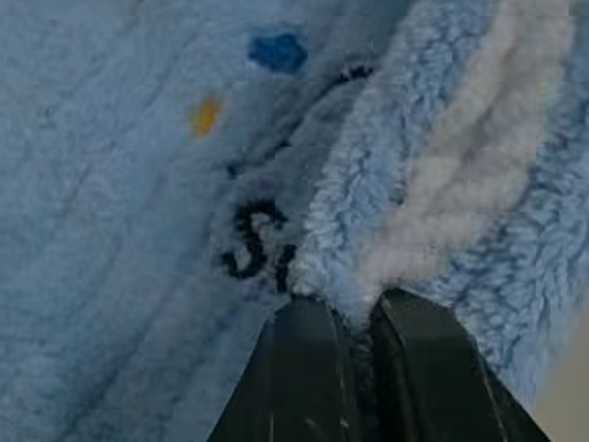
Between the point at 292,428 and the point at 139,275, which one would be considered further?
the point at 139,275

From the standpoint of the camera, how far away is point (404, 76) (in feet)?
0.341

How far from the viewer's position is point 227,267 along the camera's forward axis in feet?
0.367

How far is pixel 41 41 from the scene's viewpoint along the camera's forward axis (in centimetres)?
12.5

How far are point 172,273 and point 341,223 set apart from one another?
0.098 ft

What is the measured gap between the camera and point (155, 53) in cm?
12.5

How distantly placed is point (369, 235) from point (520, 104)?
0.028m

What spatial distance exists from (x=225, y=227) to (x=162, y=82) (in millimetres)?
26

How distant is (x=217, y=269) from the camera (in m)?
0.112

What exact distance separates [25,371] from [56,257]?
0.054 feet

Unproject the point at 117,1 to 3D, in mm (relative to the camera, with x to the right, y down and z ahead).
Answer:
(-28, -35, 127)

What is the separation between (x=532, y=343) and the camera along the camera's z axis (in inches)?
4.04

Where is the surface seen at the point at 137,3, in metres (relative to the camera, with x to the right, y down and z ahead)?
(-0.025, -0.034, 0.127)

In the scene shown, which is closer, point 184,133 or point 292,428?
point 292,428

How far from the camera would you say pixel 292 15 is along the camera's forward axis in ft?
0.413

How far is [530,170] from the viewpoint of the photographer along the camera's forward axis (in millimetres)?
103
